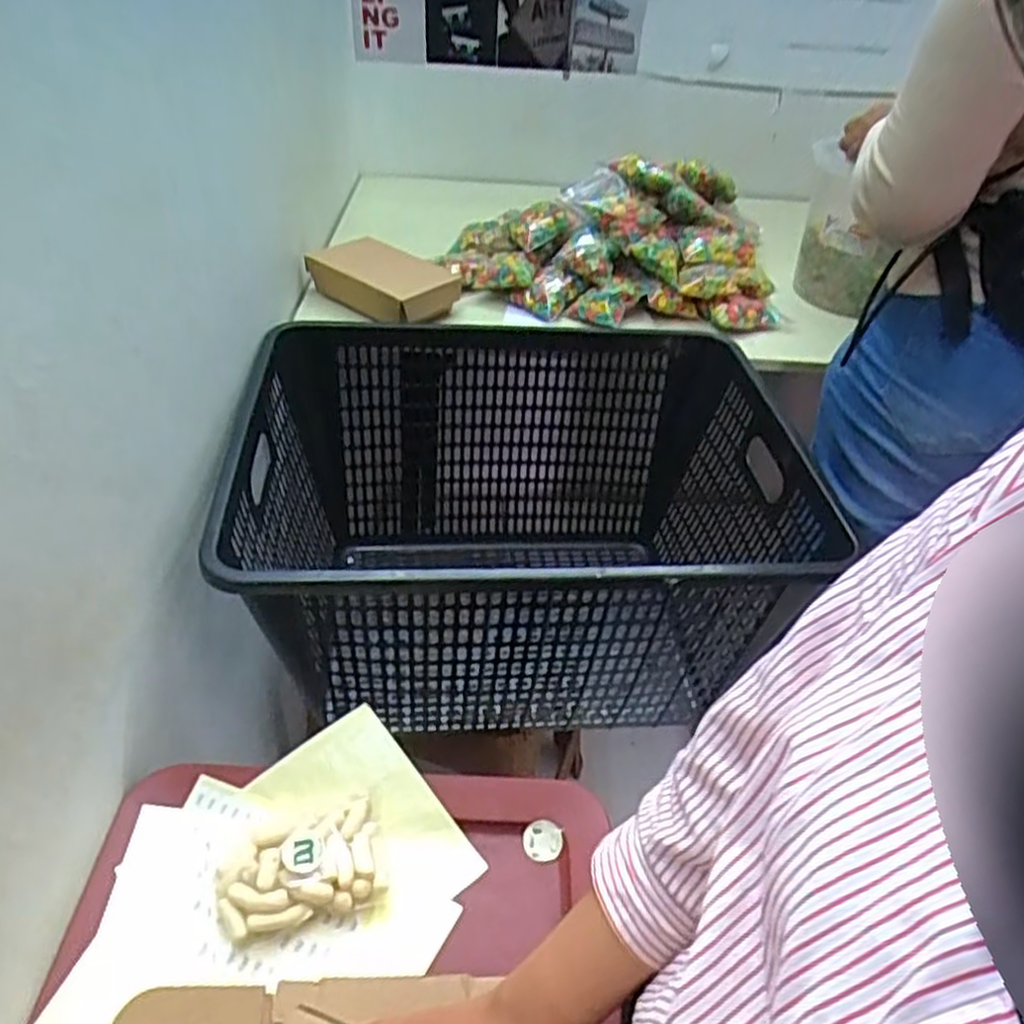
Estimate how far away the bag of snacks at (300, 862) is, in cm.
53.1
